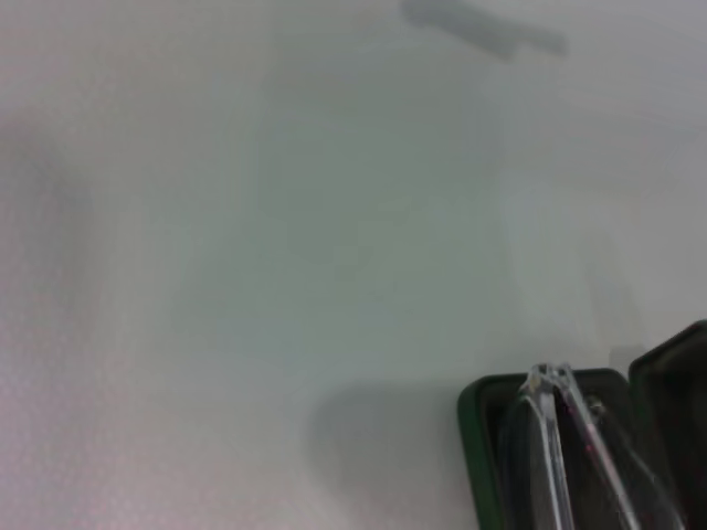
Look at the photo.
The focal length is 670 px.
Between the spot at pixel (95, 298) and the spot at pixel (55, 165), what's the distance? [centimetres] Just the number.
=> 5.2
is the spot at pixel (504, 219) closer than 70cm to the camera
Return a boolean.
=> true
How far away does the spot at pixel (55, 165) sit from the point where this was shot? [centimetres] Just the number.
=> 23.4
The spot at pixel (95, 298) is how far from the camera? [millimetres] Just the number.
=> 219
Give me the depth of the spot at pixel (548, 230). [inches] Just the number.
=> 11.5
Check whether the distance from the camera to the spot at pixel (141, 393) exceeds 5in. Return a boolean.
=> true
